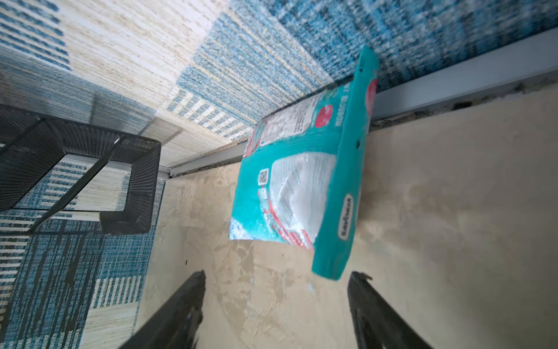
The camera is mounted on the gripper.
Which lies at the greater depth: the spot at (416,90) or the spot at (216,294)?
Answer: the spot at (216,294)
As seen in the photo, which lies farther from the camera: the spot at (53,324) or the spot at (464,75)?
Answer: the spot at (53,324)
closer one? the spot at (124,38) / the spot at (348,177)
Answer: the spot at (348,177)
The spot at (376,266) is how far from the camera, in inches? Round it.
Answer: about 5 inches
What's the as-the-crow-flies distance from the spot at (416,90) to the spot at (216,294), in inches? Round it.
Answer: about 11 inches
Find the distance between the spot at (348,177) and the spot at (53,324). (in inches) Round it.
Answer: about 30 inches
